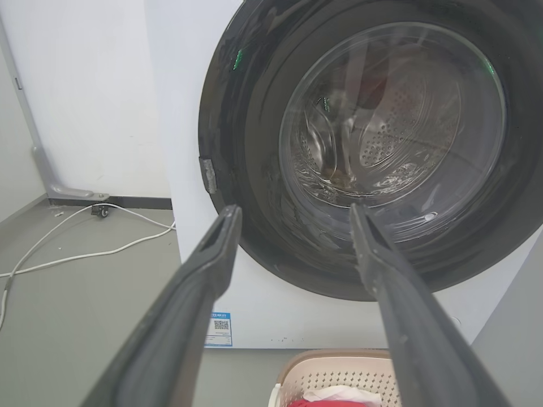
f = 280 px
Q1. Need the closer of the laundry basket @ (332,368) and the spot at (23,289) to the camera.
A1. laundry basket @ (332,368)

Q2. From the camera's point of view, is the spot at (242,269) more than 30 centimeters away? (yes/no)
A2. Yes

